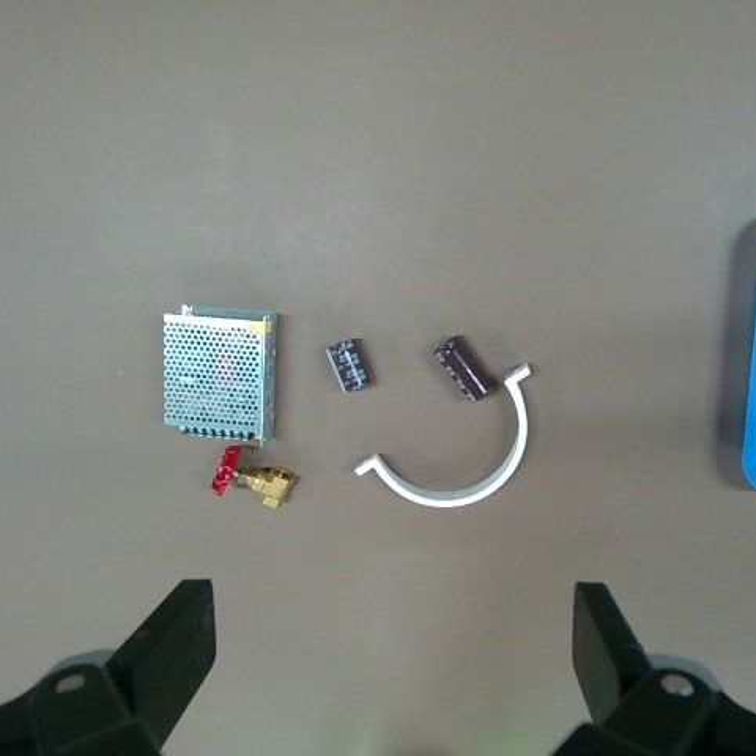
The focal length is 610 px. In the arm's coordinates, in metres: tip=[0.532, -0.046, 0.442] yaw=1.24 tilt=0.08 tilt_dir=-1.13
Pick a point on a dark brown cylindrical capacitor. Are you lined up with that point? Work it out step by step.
Dark brown cylindrical capacitor: at (455, 358)
Going straight down, the gripper lands at: (449, 380)
Gap right in the image ~ 0.007 m
Gap up in the image ~ 0.025 m
Image right, in the arm's axes = (cos(yaw), sin(yaw)) = (cos(1.24), sin(1.24)) = (0.325, 0.946)
Image up, in the arm's axes = (-sin(yaw), cos(yaw)) = (-0.946, 0.325)
Move = gap right * image right + gap up * image up = 0.007 * (0.325, 0.946) + 0.025 * (-0.946, 0.325) = (-0.021, 0.015) m
New position = tip + move = (0.532, -0.046) + (-0.021, 0.015) = (0.511, -0.031) m
Length of the move = sqrt((-0.021)**2 + 0.015**2) = 0.026 m
Lined up (within 0.02 m)? 0.026 >= 0.02, so no
